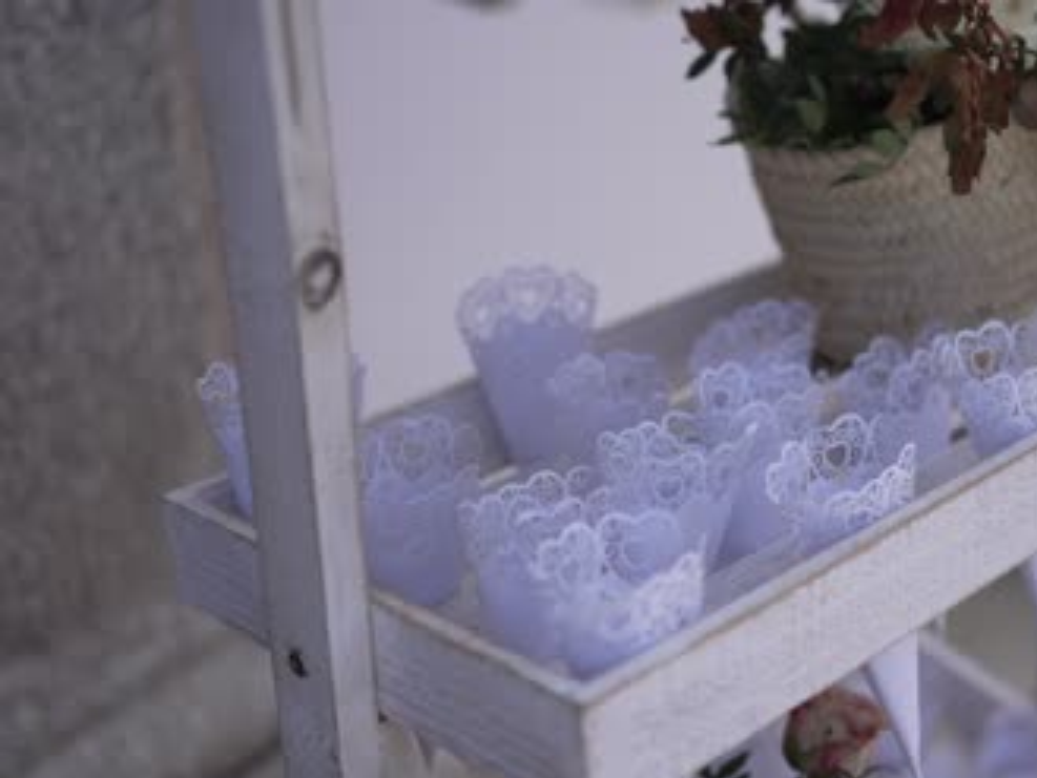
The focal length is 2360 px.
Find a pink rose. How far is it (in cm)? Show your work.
Position in the image: (833, 735)
Endpoints: (792, 766), (874, 703)
Span in pixels = √((874 − 792)² + (766 − 703)²) = 103 px
Physical span ≈ 5.2 cm
Distance = focal length × physical span / span in pixels = 2360 × 5.2 / 103 = 119.1 cm
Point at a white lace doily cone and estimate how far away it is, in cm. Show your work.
Position in the image: (843, 508)
Endpoints: (827, 426), (918, 773)
Span in pixels = √((918 − 827)² + (773 − 426)²) = 359 px
Physical span ≈ 16.0 cm
Distance = focal length × physical span / span in pixels = 2360 × 16.0 / 359 = 105.2 cm
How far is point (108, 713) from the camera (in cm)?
147.7
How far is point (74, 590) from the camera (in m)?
1.45
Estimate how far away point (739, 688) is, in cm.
99.8
